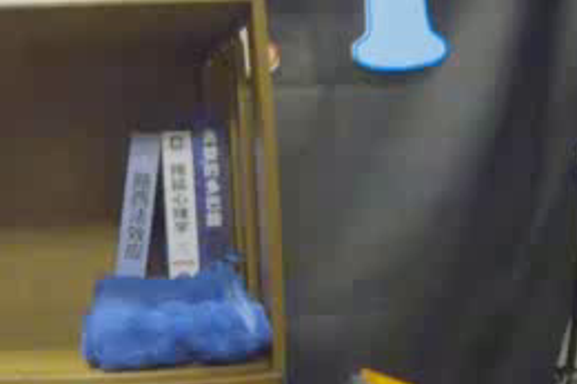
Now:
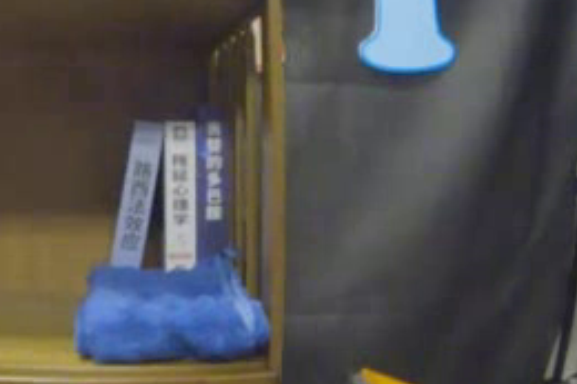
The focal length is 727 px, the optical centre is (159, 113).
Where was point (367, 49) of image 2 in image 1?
[359, 50]
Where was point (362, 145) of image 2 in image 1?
[359, 145]
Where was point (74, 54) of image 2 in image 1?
[70, 70]
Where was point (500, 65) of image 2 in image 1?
[493, 58]
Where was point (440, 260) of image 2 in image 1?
[444, 256]
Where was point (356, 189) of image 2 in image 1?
[356, 189]
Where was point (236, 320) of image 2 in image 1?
[238, 324]
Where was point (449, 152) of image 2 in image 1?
[446, 147]
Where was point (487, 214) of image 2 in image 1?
[488, 207]
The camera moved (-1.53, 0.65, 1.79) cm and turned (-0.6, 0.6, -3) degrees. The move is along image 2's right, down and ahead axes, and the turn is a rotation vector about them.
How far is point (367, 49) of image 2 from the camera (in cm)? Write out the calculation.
Same point in image 1: (359, 50)
Lens distortion: too large to triangulate
Depth by eye ≈ 110.2 cm
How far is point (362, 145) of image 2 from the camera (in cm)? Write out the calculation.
Same point in image 1: (359, 145)
Lens distortion: small
Corrected for the turn = (359, 145) rotated by (0.6, -0.6, 3) degrees = (349, 147)
Shift in x = 349 - 362 = -13 px
Pixels from centre = 349 - 159 = 190 px
Depth = (focal length · move right - pixels from centre · move ahead) / shift = (727 · (-1.53) - 190 · 1.79) / (-13) = (-1112.31 - 340.1) / (-13) = -1452.41 / (-13) = 111.7 cm
